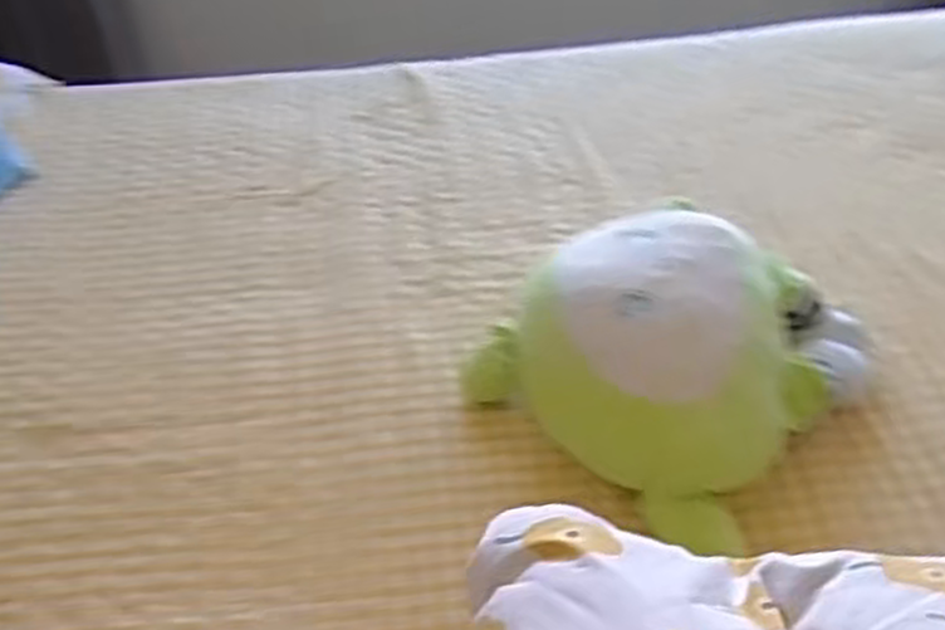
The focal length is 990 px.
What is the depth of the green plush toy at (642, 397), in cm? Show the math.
Edges: (530, 272), (780, 454)
Physical span ~ 31.5 cm
Apparent span = sqrt((780 - 530)**2 + (454 - 272)**2) = 309 px
Distance from the camera = focal length * physical span / apparent span = 990 * 31.5 / 309 = 100.9 cm
